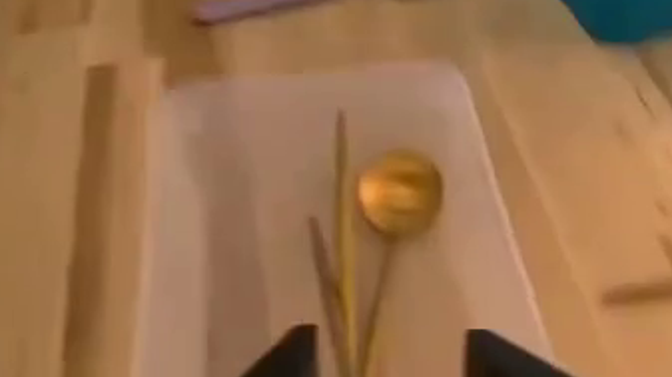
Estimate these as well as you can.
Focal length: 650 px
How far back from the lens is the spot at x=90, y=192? Maybe 326 millimetres.
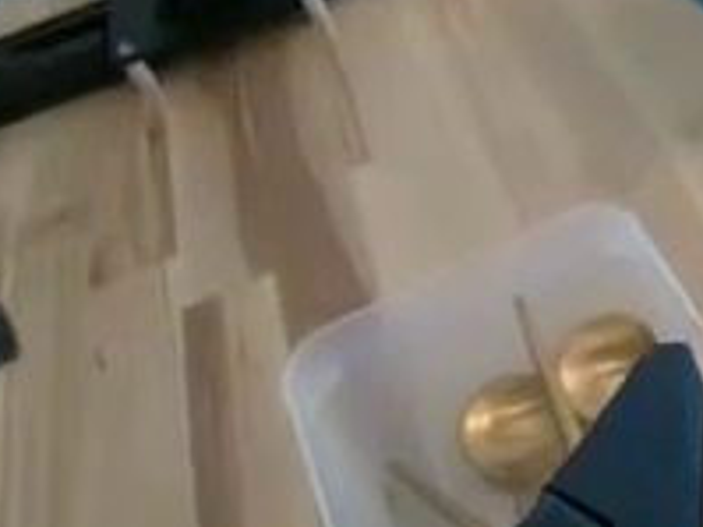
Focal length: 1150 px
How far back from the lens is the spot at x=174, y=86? Maybe 691 millimetres.
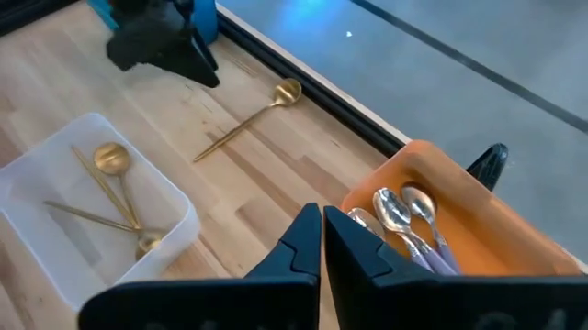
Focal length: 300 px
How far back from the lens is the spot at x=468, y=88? Maybe 1570 millimetres.
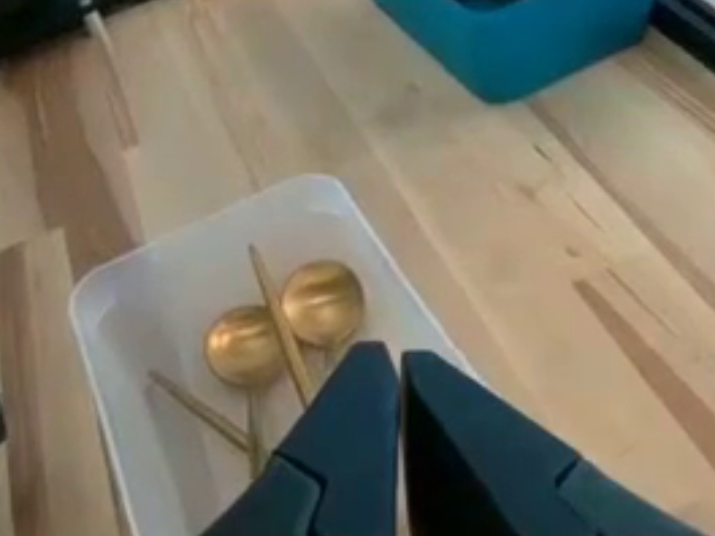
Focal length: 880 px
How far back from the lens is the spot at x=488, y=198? Maybe 451 millimetres.
